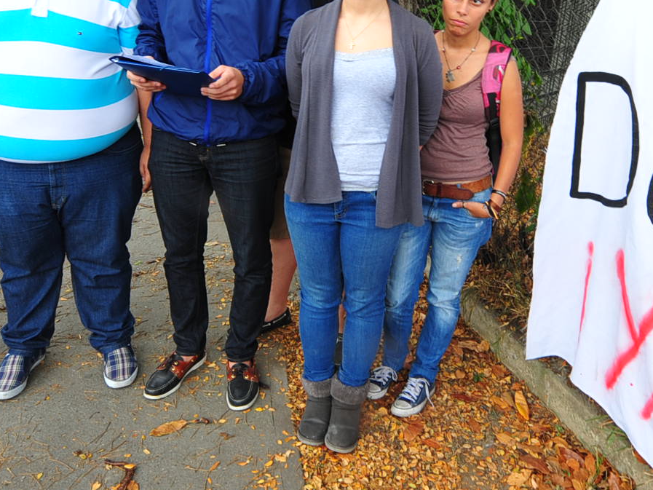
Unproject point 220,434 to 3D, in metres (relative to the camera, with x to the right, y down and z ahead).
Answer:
(-0.42, 0.76, 2.96)

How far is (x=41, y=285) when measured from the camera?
124 inches

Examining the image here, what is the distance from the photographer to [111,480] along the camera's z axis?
2.72 metres

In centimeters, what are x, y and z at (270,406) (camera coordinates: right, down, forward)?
(-23, 69, 313)

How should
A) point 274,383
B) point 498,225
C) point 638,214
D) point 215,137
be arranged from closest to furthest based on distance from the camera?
point 638,214 → point 215,137 → point 274,383 → point 498,225

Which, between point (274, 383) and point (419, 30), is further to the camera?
point (274, 383)

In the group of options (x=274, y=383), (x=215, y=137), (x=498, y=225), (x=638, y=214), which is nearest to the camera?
(x=638, y=214)

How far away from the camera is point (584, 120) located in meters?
2.42

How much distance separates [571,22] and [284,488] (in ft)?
10.5

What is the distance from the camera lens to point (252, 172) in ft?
9.19

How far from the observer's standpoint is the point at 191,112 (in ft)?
8.89

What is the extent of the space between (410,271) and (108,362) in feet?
4.71

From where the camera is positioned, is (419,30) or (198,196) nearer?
(419,30)

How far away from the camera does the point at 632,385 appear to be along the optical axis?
2.40 m

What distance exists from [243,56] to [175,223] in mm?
746

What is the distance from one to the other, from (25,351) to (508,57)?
2.39 metres

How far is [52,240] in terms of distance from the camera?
3050 mm

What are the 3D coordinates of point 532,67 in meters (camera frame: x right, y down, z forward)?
(1.07, -0.92, 3.57)

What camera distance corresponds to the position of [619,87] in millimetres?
2285

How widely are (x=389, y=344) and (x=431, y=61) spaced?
1.33 m

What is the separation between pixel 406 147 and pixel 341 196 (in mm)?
284

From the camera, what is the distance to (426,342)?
3.05m
